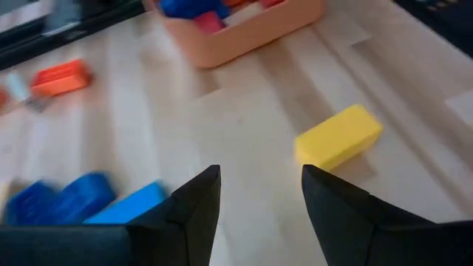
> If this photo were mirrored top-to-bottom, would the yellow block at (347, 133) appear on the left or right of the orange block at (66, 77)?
right
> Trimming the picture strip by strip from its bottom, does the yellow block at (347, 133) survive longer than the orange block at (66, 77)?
no
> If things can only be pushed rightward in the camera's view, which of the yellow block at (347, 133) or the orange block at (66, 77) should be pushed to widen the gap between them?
the yellow block
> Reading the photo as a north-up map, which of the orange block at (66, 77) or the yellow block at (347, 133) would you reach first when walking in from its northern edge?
the orange block
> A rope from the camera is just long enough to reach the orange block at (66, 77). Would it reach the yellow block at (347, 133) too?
yes
